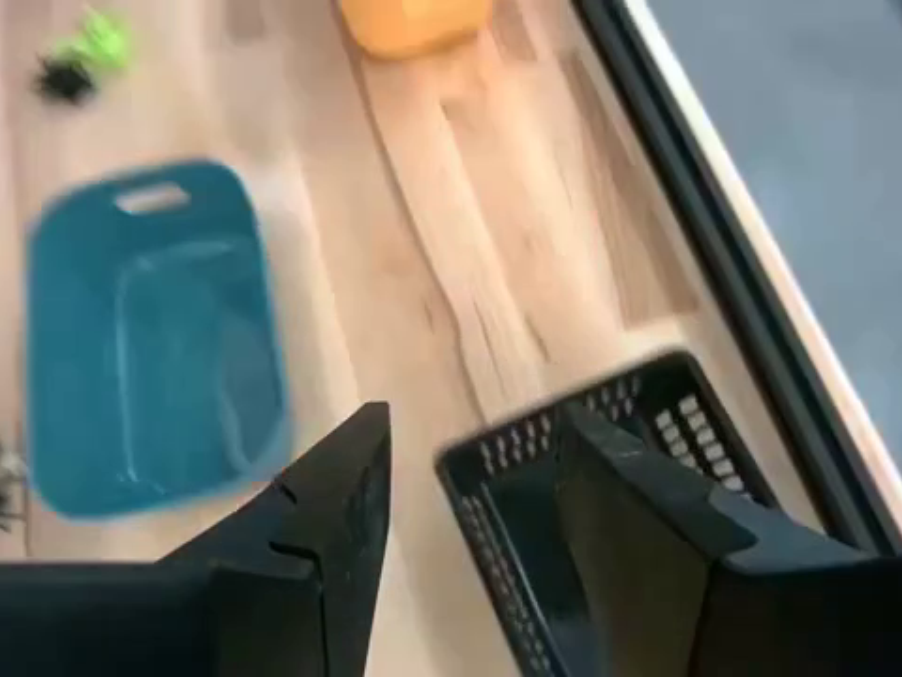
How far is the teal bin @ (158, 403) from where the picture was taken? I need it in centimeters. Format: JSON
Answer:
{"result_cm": 30}
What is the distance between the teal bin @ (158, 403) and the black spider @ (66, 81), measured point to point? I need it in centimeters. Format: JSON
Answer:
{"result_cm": 22}
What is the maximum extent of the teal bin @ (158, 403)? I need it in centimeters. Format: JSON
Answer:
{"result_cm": 15}
